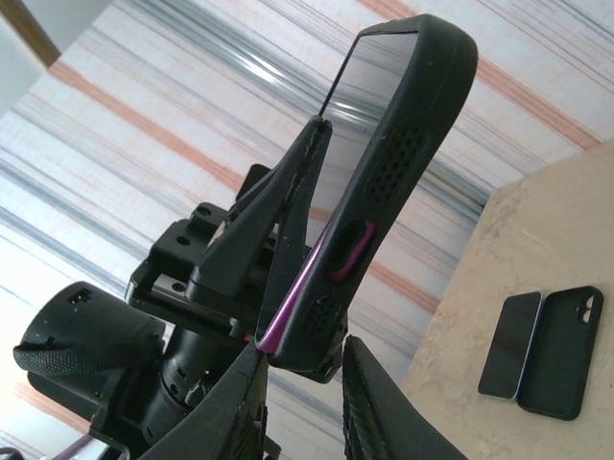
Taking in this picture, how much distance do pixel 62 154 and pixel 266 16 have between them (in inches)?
19.13

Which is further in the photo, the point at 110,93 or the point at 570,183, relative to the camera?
the point at 110,93

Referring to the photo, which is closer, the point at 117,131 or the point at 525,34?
the point at 525,34

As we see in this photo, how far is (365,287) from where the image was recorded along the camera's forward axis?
0.796 meters

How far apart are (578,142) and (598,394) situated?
405 millimetres

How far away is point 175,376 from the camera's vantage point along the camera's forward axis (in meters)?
0.194

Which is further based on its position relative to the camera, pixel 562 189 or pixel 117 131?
pixel 117 131

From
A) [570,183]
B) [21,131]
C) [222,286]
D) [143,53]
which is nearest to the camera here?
[222,286]

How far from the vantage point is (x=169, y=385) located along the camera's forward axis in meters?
0.199

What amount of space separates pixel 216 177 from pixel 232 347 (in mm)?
662

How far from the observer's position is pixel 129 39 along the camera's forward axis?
2.679 ft

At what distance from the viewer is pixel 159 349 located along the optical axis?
8.64 inches

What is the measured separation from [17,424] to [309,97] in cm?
83.0

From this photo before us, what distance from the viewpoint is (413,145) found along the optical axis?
8.1 centimetres

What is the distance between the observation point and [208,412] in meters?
0.064

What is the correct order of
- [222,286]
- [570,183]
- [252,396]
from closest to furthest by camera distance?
[252,396]
[222,286]
[570,183]

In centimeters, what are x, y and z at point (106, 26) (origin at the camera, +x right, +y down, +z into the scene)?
(-43.0, -43.8, 81.4)

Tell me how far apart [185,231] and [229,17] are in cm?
74.3

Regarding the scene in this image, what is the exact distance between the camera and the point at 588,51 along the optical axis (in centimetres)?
47.0

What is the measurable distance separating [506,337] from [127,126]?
2.568ft

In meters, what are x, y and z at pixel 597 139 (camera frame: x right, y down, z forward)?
(0.443, -0.134, 0.567)

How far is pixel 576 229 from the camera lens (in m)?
0.511

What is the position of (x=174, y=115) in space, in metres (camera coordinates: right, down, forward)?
(-0.278, -0.239, 0.801)
